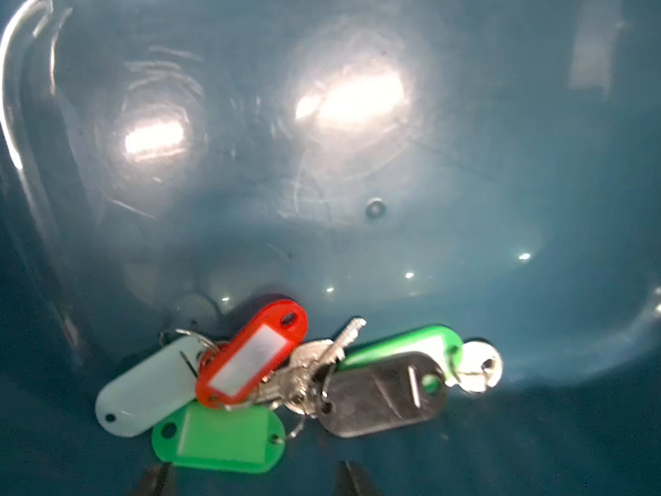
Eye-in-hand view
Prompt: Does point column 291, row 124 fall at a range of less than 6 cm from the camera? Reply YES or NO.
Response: NO.

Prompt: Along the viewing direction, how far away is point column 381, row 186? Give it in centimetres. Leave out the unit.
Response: 14.2

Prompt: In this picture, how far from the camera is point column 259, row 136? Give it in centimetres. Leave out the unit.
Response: 13.1

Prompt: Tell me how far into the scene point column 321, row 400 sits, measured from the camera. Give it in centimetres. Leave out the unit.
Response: 13.9

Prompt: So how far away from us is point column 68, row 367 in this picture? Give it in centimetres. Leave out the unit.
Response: 12.3

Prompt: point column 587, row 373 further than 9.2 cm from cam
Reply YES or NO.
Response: YES.

